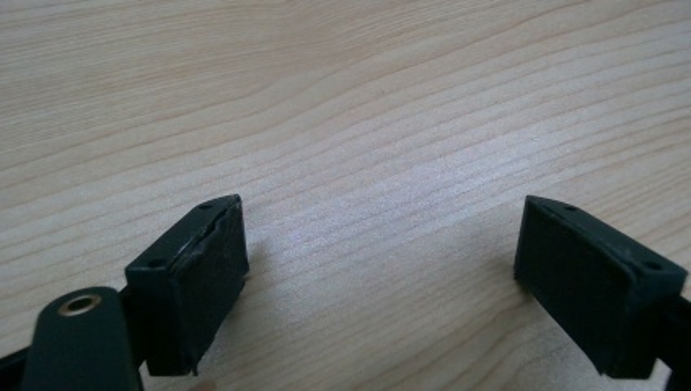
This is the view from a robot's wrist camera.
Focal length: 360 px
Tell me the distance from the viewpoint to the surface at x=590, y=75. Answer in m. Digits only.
0.139
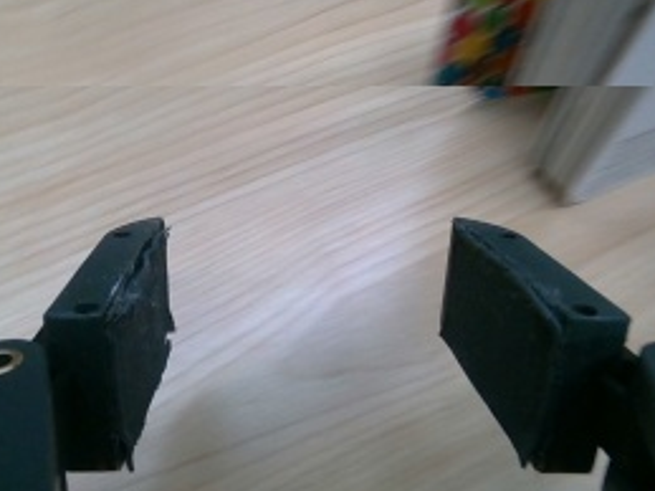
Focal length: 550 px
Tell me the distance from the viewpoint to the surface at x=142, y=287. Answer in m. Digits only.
0.080
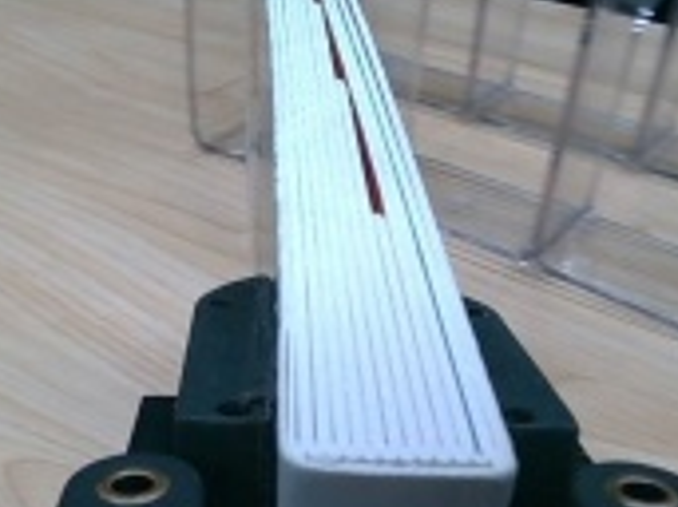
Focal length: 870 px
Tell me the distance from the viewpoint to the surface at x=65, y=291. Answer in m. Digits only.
0.289
